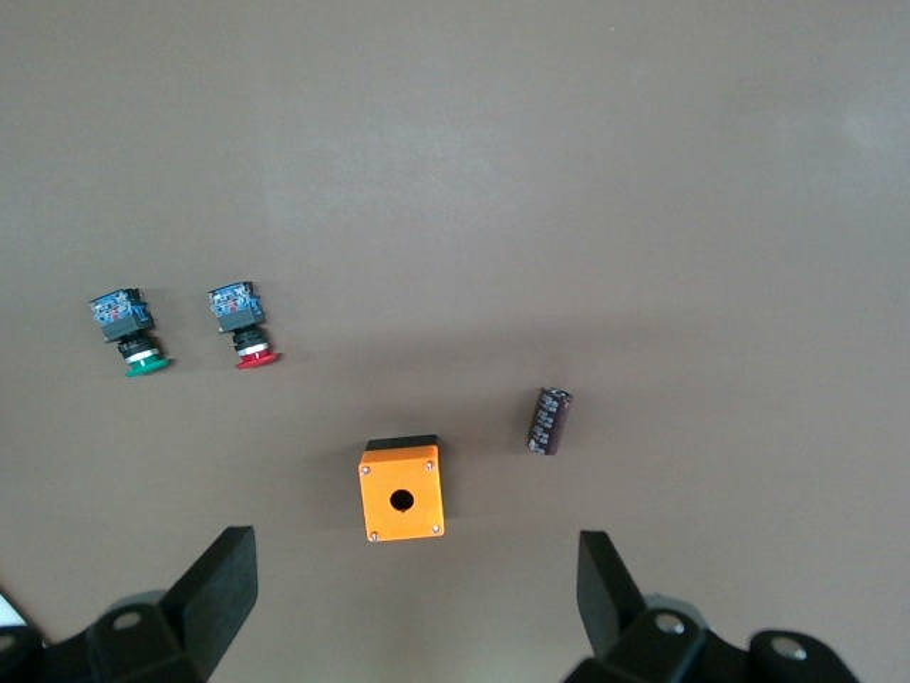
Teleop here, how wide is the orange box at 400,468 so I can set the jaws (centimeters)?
7.1
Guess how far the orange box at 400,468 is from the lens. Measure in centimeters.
50.0
